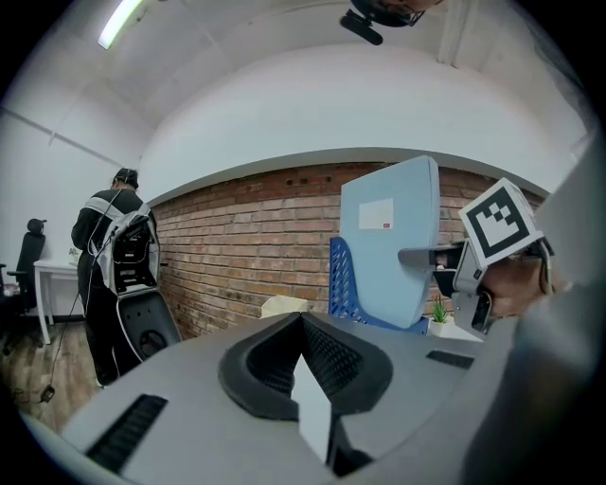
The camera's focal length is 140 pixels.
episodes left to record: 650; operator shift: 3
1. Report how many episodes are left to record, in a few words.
650 episodes
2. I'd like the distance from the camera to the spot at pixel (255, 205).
~72.6 cm.
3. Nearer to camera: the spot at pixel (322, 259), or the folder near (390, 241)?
The folder near (390, 241).
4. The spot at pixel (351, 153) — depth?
~52.8 cm.
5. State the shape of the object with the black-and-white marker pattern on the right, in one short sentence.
It is shaped like a cube.
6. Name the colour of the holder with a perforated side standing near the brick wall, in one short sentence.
The holder is blue.
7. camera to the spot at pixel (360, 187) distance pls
~32.0 cm.
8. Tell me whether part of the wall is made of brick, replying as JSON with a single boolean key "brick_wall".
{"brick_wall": true}
